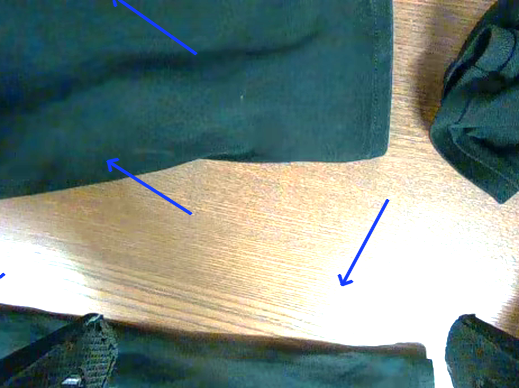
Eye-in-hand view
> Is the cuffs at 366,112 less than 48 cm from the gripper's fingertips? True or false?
True
